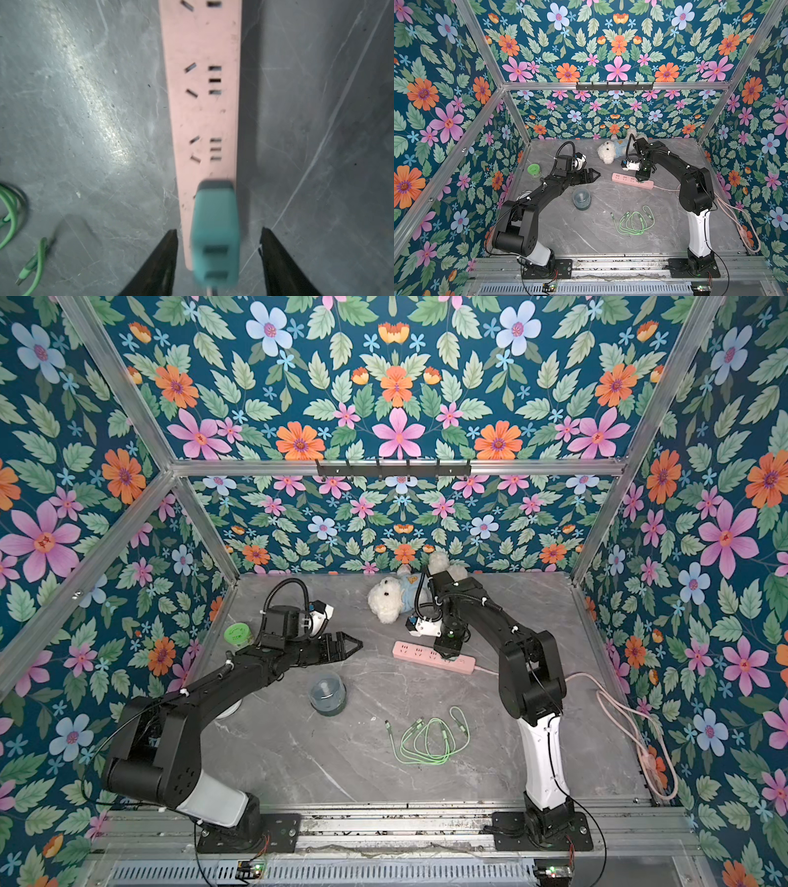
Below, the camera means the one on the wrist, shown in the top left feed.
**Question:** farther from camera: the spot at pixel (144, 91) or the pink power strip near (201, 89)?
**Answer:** The spot at pixel (144, 91) is the more distant one.

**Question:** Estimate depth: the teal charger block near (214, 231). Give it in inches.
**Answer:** I'd say 3.7 in.

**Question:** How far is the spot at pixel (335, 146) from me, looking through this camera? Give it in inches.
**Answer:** Depth: 5.5 in.

